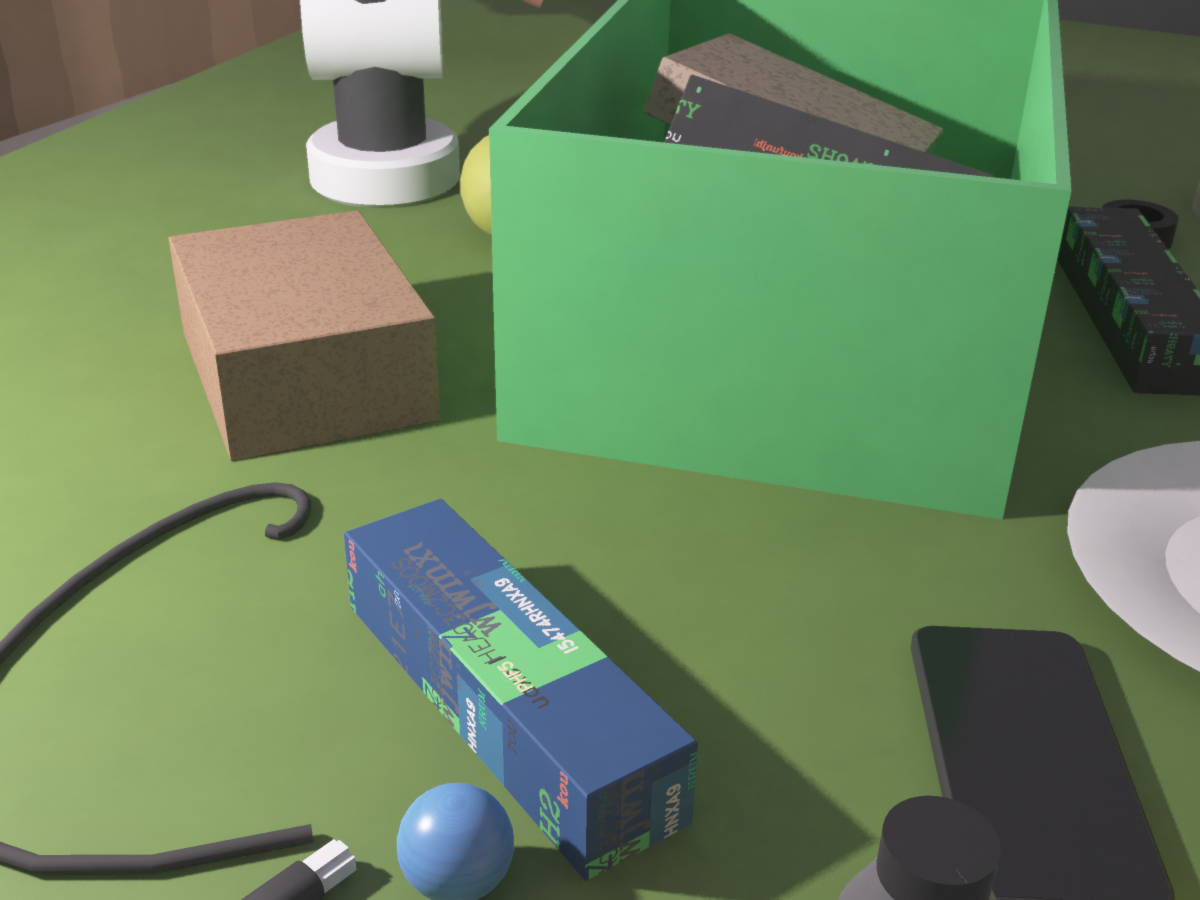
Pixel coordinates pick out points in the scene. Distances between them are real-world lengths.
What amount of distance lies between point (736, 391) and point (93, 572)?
31.1 cm

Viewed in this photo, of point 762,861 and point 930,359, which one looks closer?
point 762,861

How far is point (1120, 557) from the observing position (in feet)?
2.077

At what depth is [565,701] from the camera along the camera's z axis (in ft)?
1.641

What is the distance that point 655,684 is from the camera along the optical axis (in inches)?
22.49

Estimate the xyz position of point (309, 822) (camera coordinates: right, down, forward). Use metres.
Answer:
(-0.106, 0.136, 0.505)

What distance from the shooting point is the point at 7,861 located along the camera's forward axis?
48.2 cm

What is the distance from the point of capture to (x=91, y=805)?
1.673ft

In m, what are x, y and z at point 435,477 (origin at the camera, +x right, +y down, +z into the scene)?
(-0.083, 0.014, 0.700)

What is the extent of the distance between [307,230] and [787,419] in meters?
0.311

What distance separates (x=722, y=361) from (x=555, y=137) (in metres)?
0.134

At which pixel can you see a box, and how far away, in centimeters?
[1135, 297], 80.4 centimeters

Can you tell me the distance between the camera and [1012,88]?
934 mm

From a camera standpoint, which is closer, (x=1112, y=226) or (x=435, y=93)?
(x=1112, y=226)

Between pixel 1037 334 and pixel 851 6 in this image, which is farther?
pixel 851 6

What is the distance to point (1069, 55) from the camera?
1358 millimetres

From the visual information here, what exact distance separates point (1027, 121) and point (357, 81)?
0.454m

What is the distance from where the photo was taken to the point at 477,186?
0.912 m
